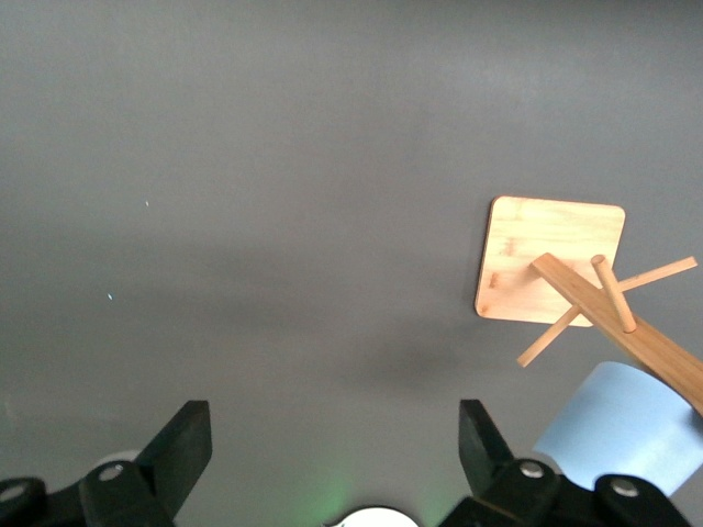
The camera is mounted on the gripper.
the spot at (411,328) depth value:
586 mm.
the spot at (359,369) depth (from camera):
608 mm.
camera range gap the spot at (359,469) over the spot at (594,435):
385 mm.
